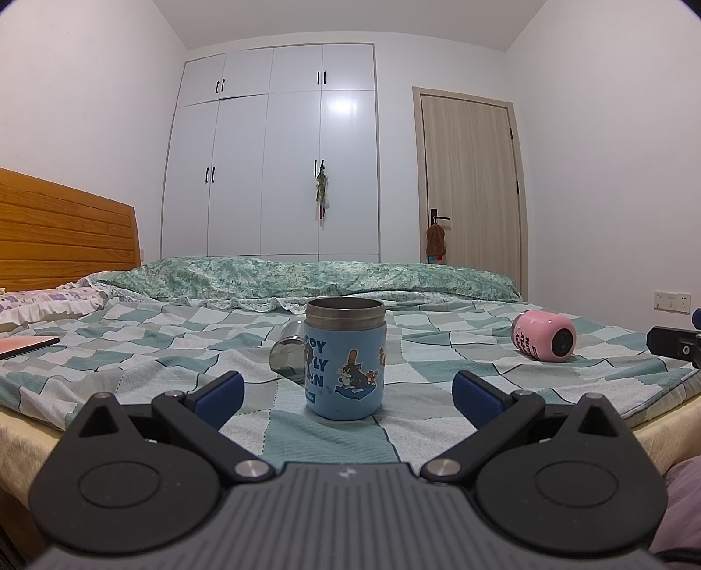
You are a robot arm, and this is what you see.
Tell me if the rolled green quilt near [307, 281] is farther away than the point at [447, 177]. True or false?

False.

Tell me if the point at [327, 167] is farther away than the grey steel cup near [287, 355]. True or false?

True.

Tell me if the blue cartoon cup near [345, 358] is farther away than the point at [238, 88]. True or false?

False.

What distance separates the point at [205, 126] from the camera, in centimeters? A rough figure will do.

218 cm.

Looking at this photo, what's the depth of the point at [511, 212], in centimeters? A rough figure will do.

229 cm.

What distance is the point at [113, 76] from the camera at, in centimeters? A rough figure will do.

128 cm.

